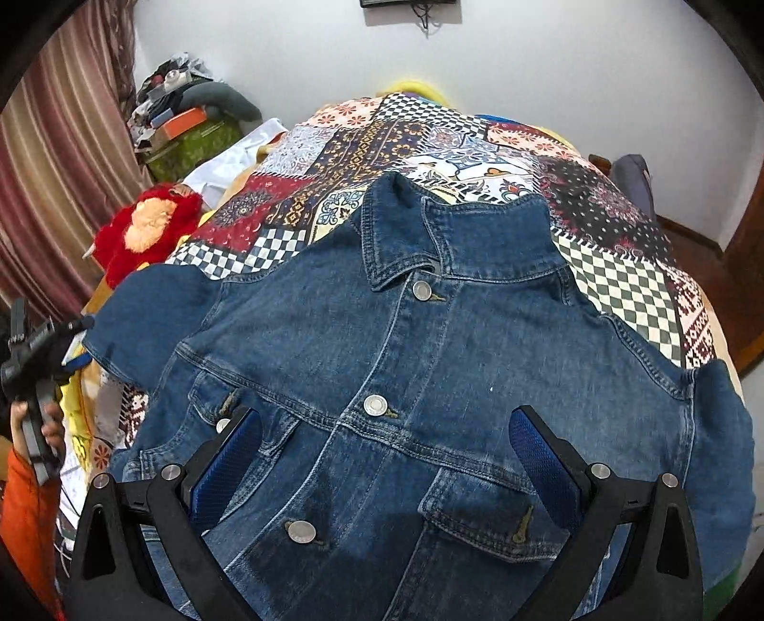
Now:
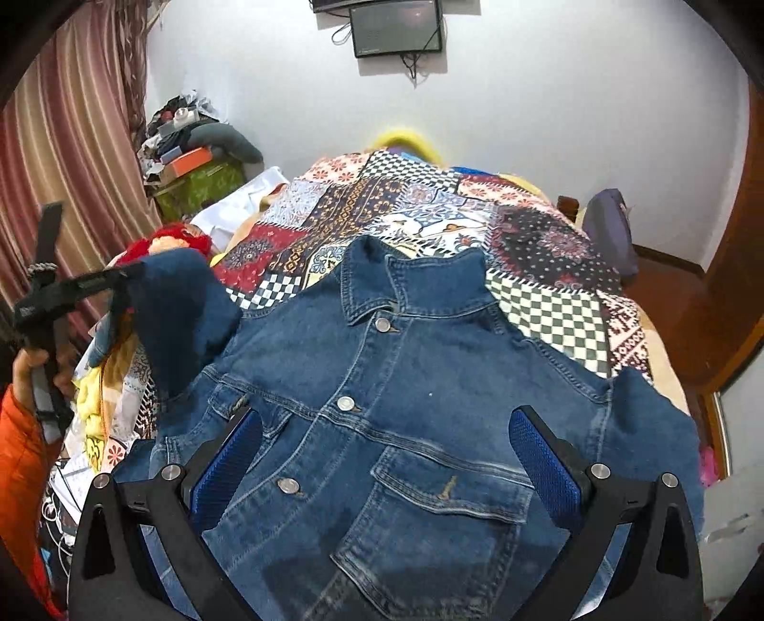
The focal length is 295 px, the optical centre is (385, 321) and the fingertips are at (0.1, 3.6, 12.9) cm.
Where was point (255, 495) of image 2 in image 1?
[256, 549]
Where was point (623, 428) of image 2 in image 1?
[710, 434]
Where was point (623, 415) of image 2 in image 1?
[711, 417]
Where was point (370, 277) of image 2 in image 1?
[402, 226]
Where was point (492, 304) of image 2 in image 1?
[562, 266]
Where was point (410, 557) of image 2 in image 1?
out of view
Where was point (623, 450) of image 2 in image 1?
[711, 462]
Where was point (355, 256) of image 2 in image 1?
[381, 197]
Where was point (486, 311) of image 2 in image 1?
[556, 275]
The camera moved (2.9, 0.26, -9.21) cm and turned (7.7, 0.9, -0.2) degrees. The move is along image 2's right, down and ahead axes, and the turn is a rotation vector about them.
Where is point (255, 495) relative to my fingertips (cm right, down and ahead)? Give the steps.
Match in image 1: (256, 549)
Lens distortion: too large to triangulate
Depth by eye ≈ 18.8 cm
Right of the camera ≈ -10.4 cm
Down from the camera ≈ 13.8 cm
From the fingertips = (right, down, depth) - fingertips = (-10.4, 13.8, 18.8) - (0.1, 3.6, 12.9) = (-10.5, 10.2, 5.9) cm
Between the fingers? no
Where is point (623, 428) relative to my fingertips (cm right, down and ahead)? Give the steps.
Match in image 1: (710, 434)
Lens distortion: too large to triangulate
Depth by eye ≈ 17.9 cm
Right of the camera ≈ 20.6 cm
Down from the camera ≈ 9.2 cm
From the fingertips = (right, down, depth) - fingertips = (20.6, 9.2, 17.9) - (0.1, 3.6, 12.9) = (20.5, 5.6, 5.0) cm
Between the fingers? no
